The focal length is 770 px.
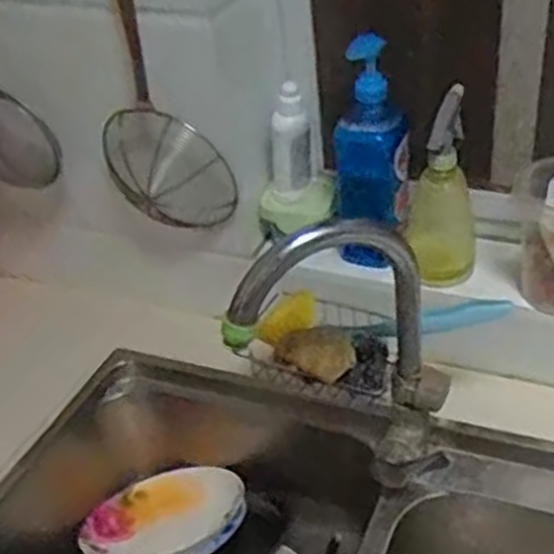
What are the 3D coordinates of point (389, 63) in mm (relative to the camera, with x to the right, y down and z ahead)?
(144, -267, 988)

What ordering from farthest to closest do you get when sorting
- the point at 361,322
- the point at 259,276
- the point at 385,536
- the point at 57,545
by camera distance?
the point at 57,545, the point at 361,322, the point at 385,536, the point at 259,276

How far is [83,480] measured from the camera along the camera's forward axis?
98.2 centimetres

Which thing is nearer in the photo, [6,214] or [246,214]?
[246,214]

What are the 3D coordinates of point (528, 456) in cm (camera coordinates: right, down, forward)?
(27.9, 19.9, 81.7)

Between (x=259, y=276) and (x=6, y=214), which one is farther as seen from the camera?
(x=6, y=214)

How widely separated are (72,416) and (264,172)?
1.265 ft

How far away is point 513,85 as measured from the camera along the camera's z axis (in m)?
0.855

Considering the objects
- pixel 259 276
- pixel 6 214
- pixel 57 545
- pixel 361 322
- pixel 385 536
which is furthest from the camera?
pixel 6 214

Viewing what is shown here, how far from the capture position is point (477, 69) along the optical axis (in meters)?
1.009

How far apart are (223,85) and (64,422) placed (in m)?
0.450

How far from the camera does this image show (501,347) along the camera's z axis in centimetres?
94.8

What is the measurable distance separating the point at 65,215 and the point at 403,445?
25.64 inches

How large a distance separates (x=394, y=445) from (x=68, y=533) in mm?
452

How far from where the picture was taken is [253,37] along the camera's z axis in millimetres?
926

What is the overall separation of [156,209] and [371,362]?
320mm

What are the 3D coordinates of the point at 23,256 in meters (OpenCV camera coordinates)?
(-0.376, -0.027, 1.222)

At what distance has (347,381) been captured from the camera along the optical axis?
813 millimetres

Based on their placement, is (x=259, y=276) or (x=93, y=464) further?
(x=93, y=464)

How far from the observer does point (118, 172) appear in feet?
3.045

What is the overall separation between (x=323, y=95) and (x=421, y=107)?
0.133 m

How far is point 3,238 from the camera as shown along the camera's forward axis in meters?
1.193

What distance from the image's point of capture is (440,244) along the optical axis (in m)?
0.896
